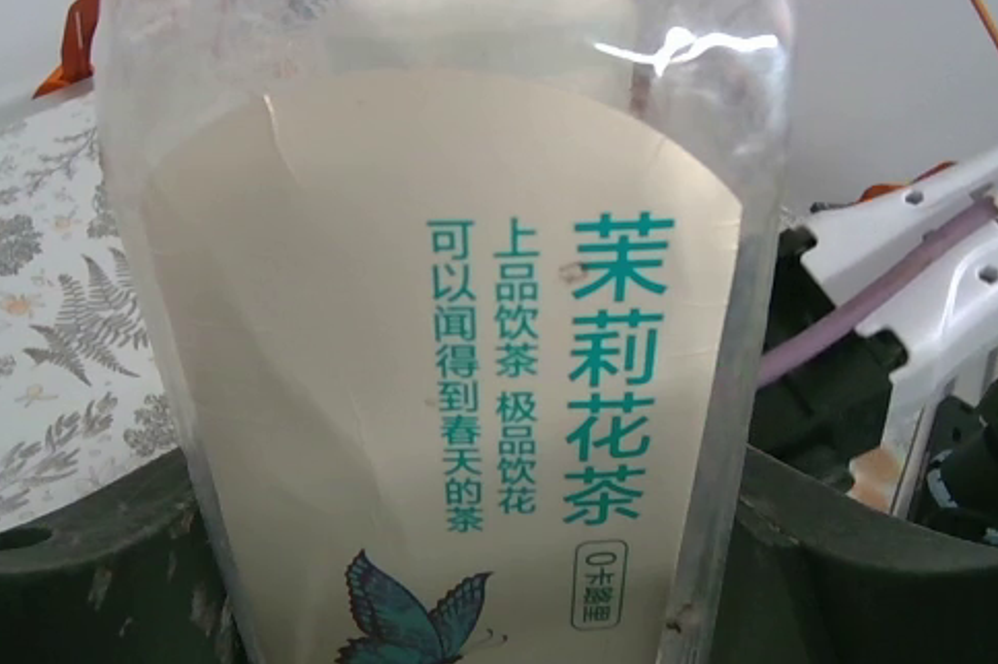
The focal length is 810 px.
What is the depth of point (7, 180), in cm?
59.0
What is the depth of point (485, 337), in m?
0.06
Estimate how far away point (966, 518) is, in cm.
57.3
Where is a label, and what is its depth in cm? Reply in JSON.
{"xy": [442, 285], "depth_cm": 5.9}
